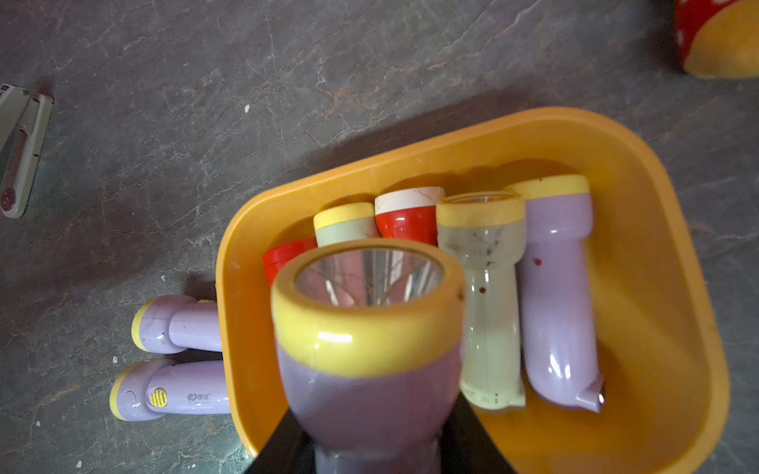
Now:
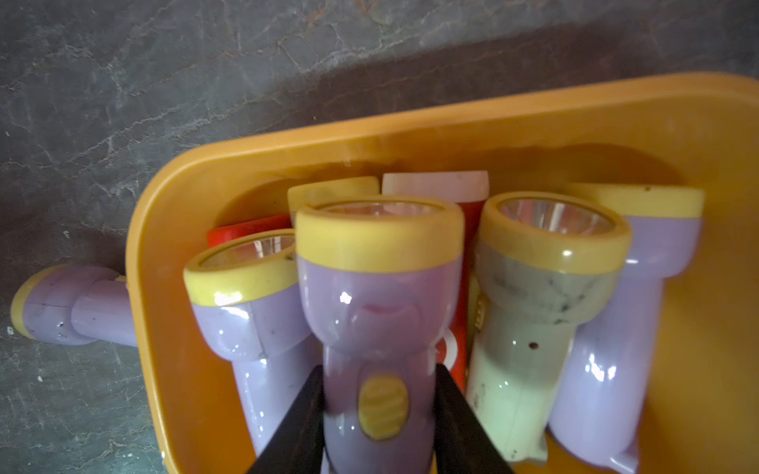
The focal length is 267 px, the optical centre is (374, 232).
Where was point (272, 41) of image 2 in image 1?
[303, 130]
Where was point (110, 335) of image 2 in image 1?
[193, 340]
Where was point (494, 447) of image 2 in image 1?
on the gripper
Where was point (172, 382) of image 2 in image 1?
[239, 357]
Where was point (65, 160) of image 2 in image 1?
[167, 226]
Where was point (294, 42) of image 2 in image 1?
[316, 129]
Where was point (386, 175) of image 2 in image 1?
[376, 199]
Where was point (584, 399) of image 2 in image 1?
[544, 345]
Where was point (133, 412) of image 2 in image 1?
[198, 423]
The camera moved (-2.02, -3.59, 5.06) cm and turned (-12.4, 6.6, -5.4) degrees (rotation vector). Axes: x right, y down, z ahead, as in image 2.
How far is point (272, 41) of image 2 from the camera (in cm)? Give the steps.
Same point in image 1: (303, 130)
Lens distortion: small, but non-square pixels can throw off triangulation
Estimated depth ≈ 15.7 cm
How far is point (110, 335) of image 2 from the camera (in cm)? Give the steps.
Same point in image 1: (193, 340)
Lens distortion: small
Corrected for the turn = (193, 340) rotated by (12.4, -6.6, 5.4) degrees = (149, 265)
Shift in y = 265 - 335 = -70 px
Pixels from centre = 265 - 232 = 33 px
Depth = (focal length * move down - pixels from centre * move ahead) / shift = (267 * (-3.59) - 33 * 5.06) / (-70) = (-958.53 - 166.98) / (-70) = -1125.51 / (-70) = 16.1 cm
